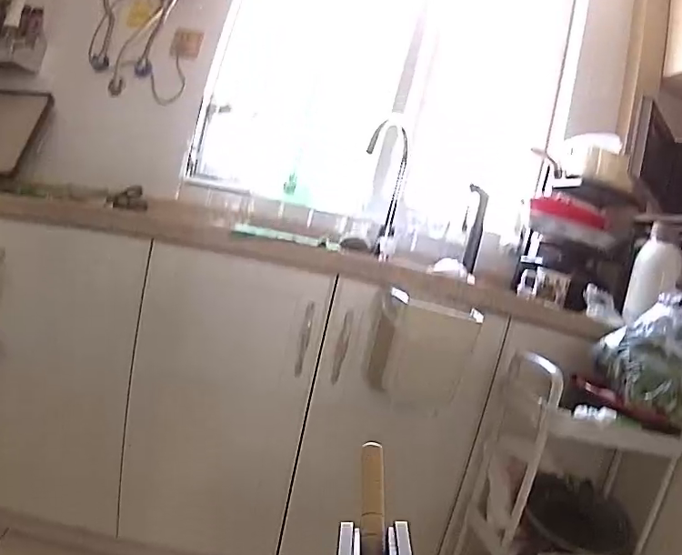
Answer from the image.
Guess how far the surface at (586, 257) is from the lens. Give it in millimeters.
That's 1440 mm.

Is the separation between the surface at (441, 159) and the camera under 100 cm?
No.

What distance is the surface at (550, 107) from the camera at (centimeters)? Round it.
Depth: 174 cm.

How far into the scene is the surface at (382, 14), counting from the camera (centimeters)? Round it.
It's 167 cm away.

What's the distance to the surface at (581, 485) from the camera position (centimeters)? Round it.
Around 105 cm.

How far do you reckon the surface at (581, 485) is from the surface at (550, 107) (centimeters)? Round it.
Best guess: 125 cm.

